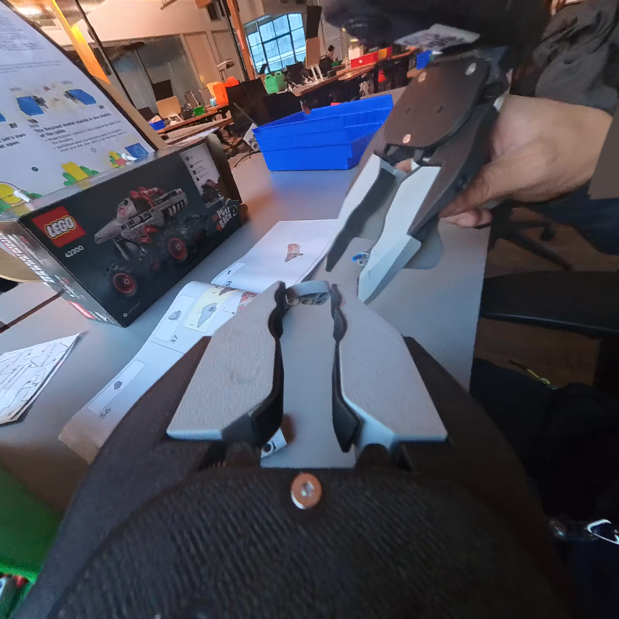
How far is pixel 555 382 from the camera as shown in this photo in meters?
0.857

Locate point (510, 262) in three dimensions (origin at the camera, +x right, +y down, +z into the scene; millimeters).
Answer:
(1008, -237, 1301)

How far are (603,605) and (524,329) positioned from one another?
1.111m

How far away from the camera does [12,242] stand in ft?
0.869

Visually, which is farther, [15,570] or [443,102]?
[443,102]

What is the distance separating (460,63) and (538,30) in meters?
0.038

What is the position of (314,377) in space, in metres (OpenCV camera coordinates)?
(0.004, 0.055, 0.210)

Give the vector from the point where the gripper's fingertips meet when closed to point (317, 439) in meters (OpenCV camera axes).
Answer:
(0.006, 0.102, 0.022)

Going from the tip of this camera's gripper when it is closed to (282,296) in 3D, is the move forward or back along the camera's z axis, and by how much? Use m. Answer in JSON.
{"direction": "back", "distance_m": 0.023}

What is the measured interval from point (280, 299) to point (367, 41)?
15.2cm

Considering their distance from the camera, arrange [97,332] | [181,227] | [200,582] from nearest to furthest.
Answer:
1. [200,582]
2. [97,332]
3. [181,227]

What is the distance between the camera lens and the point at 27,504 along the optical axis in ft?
0.508

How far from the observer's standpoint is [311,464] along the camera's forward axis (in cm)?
16.4

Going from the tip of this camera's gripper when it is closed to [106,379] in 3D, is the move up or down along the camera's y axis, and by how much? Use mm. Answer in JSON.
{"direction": "down", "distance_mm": 85}

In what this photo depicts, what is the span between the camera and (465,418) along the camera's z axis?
0.067 metres

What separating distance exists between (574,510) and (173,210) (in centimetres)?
50.6

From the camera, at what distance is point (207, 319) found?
0.262 meters

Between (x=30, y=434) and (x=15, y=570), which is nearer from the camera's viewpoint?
(x=15, y=570)

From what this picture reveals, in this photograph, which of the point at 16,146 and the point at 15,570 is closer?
the point at 15,570

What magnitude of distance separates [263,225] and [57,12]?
674.6cm

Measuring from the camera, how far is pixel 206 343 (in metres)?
0.091

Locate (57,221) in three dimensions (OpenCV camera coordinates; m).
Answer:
(-0.243, -0.085, 0.251)

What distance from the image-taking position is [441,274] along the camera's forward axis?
26.5 centimetres

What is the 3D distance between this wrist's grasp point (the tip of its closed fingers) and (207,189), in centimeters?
34.0

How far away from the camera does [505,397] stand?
322 millimetres

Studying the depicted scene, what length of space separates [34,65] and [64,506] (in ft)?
1.921

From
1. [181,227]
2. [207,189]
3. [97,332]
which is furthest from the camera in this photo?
[207,189]
